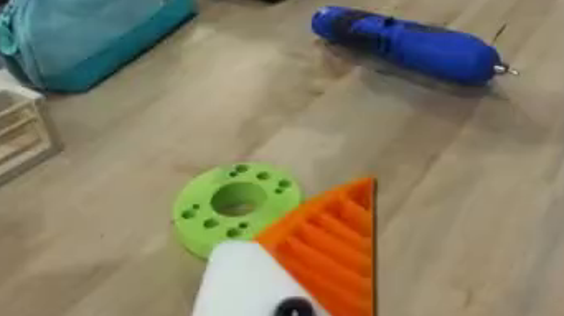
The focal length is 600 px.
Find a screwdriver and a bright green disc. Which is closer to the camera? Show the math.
Screwdriver: pixel (449, 55), depth ≈ 55.5 cm
Bright green disc: pixel (239, 196), depth ≈ 43.4 cm
Comparison: 43.4 < 55.5
Closer to the camera: bright green disc
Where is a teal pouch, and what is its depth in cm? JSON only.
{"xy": [98, 9], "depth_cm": 58.3}
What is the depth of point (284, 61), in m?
0.62
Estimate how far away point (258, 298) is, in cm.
15.0
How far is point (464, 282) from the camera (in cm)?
38.2
